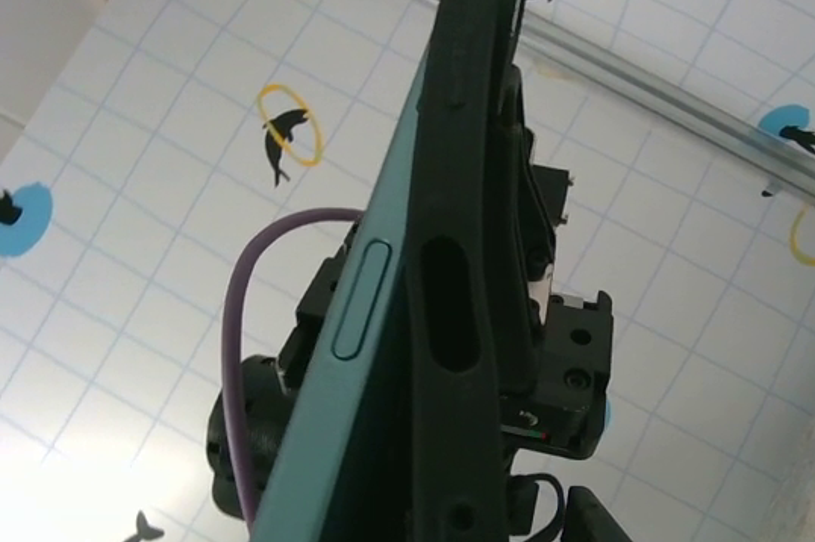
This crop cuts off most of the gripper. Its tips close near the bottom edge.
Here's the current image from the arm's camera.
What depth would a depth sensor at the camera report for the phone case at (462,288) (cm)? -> ~7.9 centimeters
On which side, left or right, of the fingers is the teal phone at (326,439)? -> Left
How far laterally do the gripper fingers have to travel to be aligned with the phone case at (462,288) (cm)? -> 0.6 centimeters to the left
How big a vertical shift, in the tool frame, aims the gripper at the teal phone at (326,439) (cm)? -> 2.9 centimeters up
